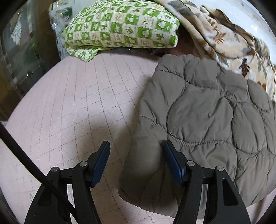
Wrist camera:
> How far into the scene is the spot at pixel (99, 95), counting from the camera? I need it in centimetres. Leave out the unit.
24
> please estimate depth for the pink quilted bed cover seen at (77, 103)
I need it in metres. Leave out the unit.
0.23
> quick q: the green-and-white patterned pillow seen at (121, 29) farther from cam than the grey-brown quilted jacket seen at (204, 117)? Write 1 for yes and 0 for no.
1
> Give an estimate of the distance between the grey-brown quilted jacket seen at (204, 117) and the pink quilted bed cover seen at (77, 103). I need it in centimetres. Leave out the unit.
25
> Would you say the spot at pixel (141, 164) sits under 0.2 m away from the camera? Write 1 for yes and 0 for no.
1
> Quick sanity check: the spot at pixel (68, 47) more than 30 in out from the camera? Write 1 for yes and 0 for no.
0
